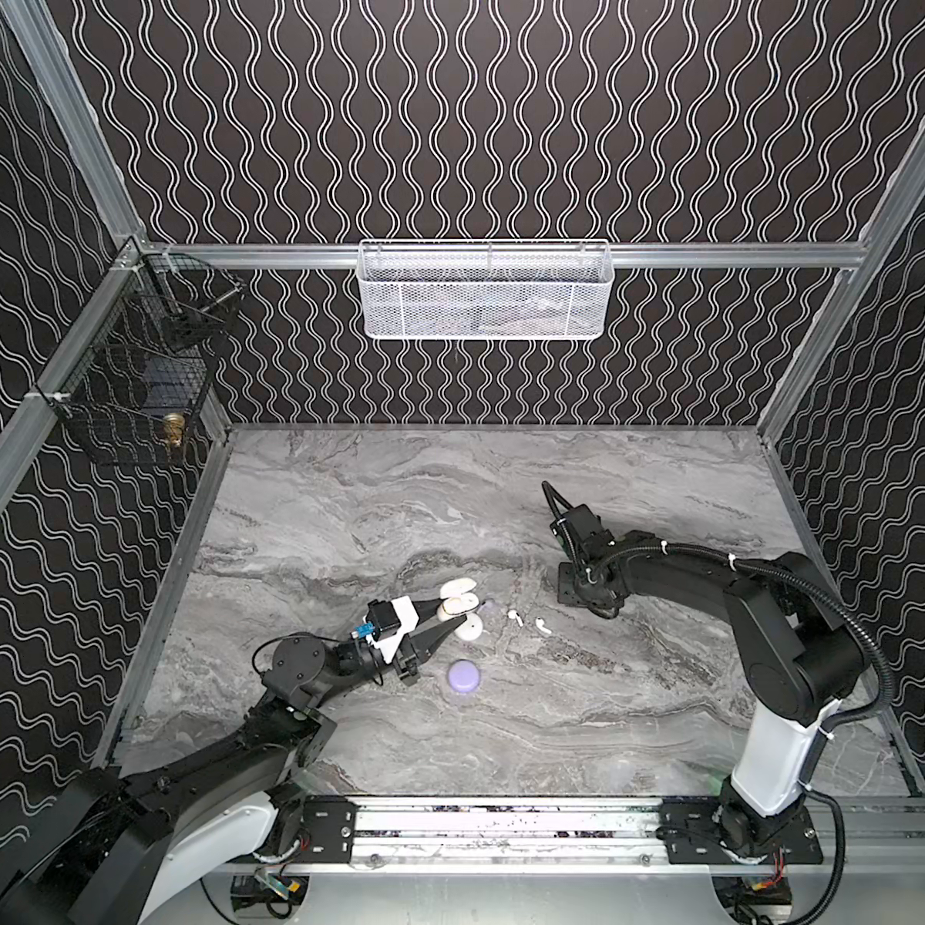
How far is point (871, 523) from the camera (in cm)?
94.2
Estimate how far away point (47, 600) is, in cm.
75.5
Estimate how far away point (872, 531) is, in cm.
93.7
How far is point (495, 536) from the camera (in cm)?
106.0
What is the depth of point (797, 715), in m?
0.504
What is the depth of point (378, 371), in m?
1.173
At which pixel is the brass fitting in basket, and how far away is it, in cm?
(173, 422), 82.6 cm
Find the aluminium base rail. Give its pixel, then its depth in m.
(515, 828), 0.772 m
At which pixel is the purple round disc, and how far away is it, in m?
(463, 675), 0.885 m
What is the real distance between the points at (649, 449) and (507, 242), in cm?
51.2
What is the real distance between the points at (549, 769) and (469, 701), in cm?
14.8
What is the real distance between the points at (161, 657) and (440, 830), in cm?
51.0
